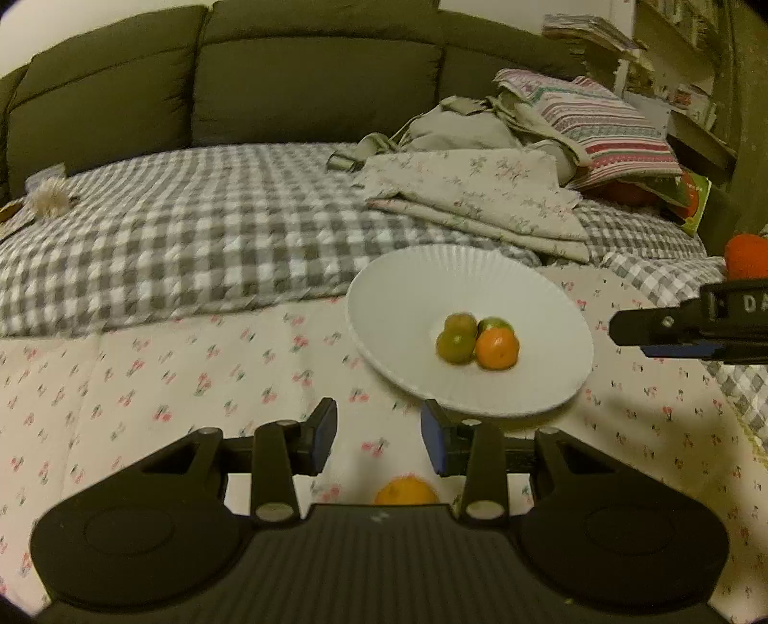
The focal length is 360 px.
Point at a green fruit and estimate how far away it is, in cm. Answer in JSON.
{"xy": [454, 345], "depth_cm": 27.6}
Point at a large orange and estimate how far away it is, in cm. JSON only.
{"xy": [497, 347], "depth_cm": 26.7}
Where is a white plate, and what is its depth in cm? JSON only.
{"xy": [401, 300], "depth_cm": 32.0}
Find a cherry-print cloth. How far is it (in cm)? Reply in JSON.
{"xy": [108, 399], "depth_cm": 22.6}
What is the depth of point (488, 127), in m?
0.57
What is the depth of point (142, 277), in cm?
28.6
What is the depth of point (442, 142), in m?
0.57
